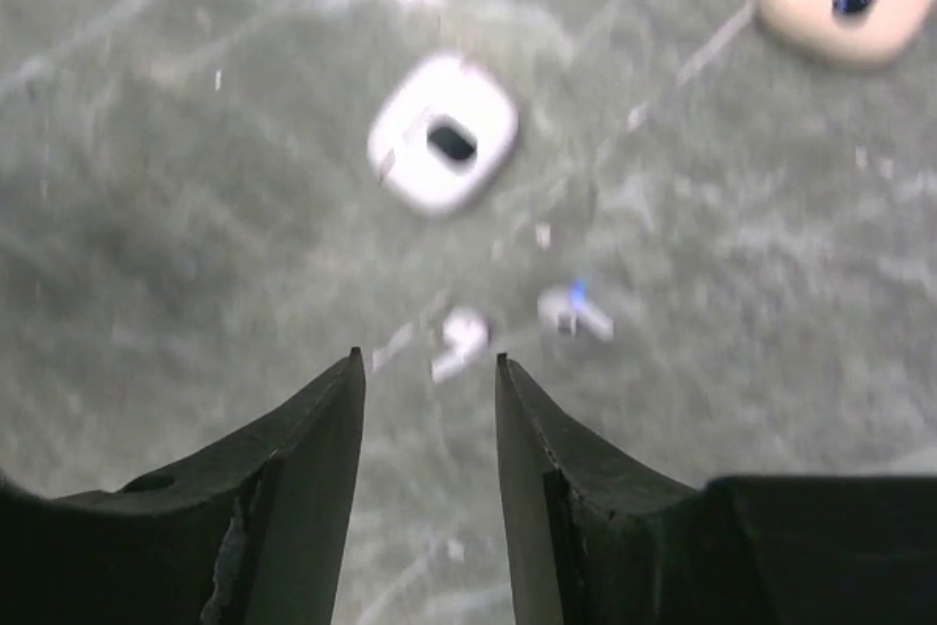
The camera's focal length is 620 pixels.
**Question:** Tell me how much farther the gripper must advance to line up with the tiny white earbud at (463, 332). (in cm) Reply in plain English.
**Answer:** Counting only the direction the gripper points, the tiny white earbud at (463, 332) is ahead of the jaw tips by 6 cm.

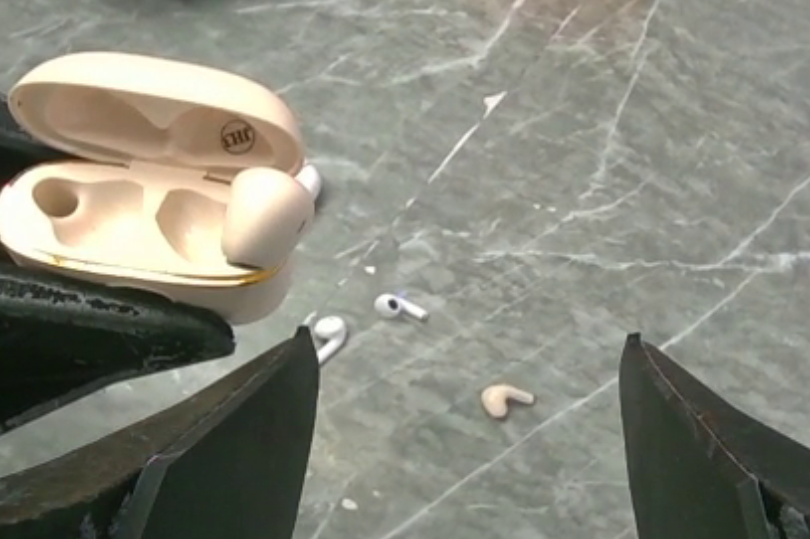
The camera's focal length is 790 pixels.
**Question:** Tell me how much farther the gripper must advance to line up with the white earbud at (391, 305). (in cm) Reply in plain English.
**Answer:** Counting only the direction the gripper points, the white earbud at (391, 305) is ahead of the jaw tips by 20 cm.

